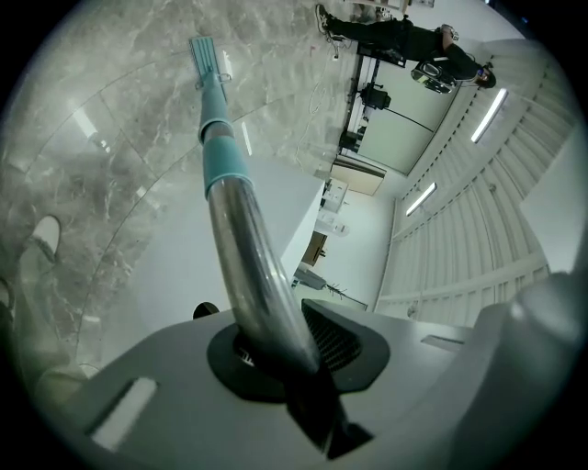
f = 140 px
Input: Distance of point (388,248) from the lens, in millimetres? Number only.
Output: 3876
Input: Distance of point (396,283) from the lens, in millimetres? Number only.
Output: 2942
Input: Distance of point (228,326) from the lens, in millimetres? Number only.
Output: 66
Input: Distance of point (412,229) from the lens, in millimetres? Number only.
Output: 3121
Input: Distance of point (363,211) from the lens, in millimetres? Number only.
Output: 4376
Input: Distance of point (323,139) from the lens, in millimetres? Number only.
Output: 2230
